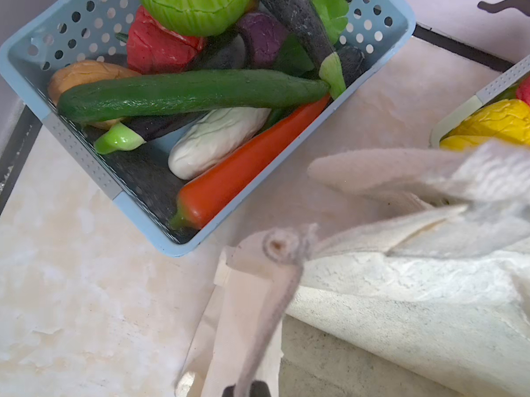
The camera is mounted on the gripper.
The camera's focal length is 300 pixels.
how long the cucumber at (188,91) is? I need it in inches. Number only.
8.9

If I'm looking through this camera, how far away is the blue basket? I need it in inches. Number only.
10.4

